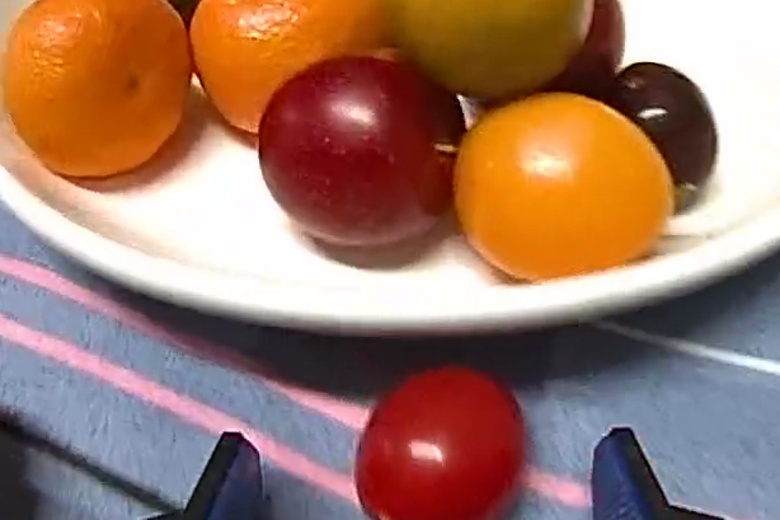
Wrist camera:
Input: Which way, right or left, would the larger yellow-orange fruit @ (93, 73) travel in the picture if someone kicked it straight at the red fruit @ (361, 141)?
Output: right
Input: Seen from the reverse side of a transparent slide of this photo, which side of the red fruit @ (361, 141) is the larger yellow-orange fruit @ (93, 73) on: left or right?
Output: right
